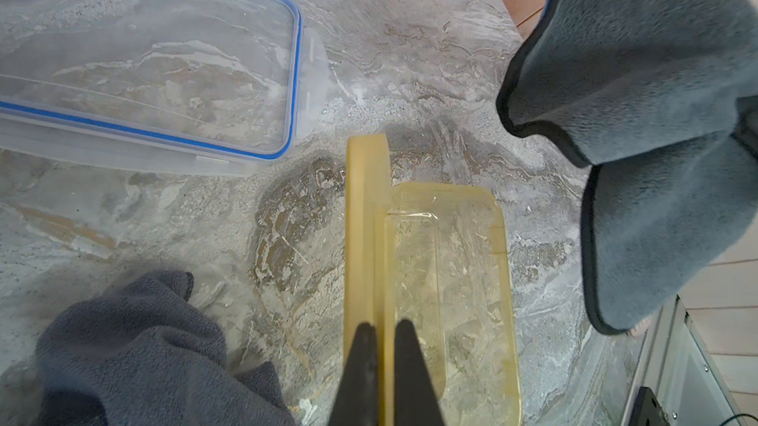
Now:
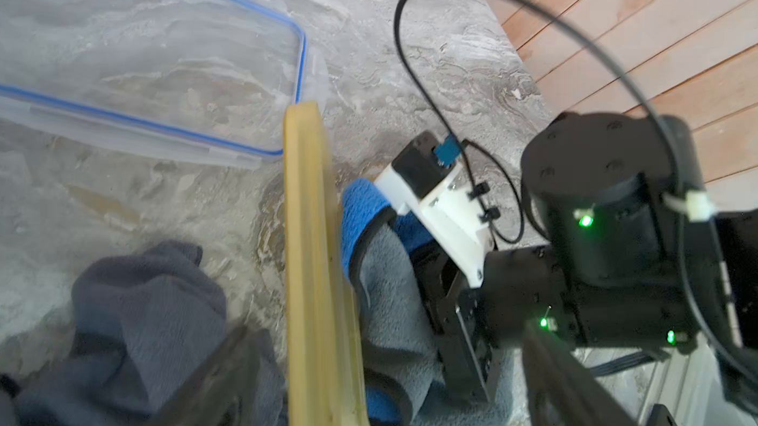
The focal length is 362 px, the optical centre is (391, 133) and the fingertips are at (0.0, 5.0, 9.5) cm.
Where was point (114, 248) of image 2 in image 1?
[86, 282]
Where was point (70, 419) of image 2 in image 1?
out of view
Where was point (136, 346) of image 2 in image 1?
out of view
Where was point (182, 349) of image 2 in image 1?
out of view
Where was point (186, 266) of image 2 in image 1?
[176, 306]
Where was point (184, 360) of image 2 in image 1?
out of view
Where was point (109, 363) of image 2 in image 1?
out of view
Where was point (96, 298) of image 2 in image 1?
[70, 364]
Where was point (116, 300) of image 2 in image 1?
[95, 367]
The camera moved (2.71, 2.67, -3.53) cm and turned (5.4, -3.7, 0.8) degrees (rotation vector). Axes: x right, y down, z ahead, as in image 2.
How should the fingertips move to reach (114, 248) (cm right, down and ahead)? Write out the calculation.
Match in image 1: (86, 282)
Lens distortion: small
Corrected for the turn = (86, 282) rotated by (-5.4, 3.7, -0.8) degrees = (114, 319)
Disparity in y = 319 - 248 = 71 px
Pixels from centre = 319 - 133 = 186 px
Depth = (focal length * move down - pixels from centre * move ahead) / disparity = (362 * 2.67 - 186 * (-3.53)) / 71 = (966.54 - (-656.58)) / 71 = 1623.12 / 71 = 22.9 cm
Right of the camera: about -17.6 cm
Down from the camera: about 6.8 cm
Offset = (right, down, depth) - fingertips = (-17.6, 6.8, 22.9) - (0.0, 5.0, 9.5) = (-17.6, 1.8, 13.4) cm
If I closed now, would that point be between the fingertips? no
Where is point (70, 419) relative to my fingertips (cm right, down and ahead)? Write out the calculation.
Match in image 1: out of view, so can't triangulate
Depth: about 16.2 cm
Right of the camera: about -14.5 cm
Down from the camera: about 12.1 cm
Offset = (right, down, depth) - fingertips = (-14.5, 12.1, 16.2) - (0.0, 5.0, 9.5) = (-14.5, 7.1, 6.7) cm
If I closed now, would that point be between the fingertips? no
